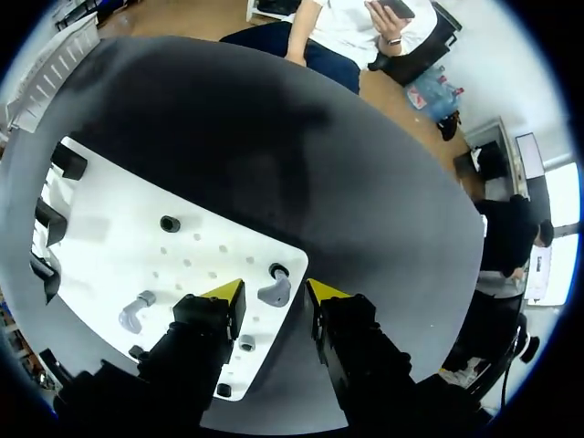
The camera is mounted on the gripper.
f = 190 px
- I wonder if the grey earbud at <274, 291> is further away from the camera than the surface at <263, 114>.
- No.
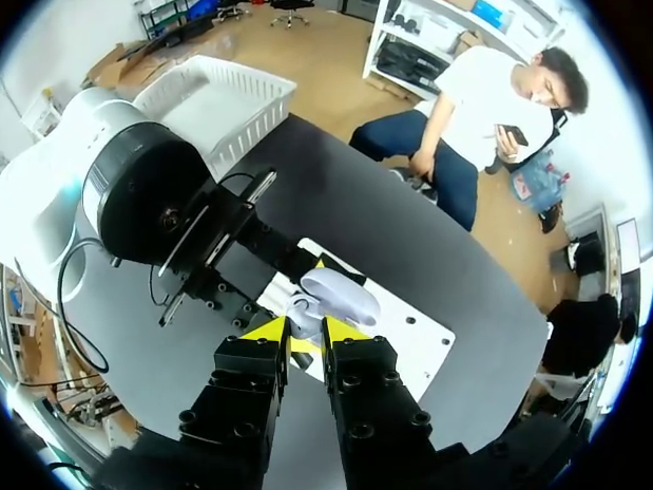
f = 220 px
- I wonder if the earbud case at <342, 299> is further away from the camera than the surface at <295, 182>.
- No.
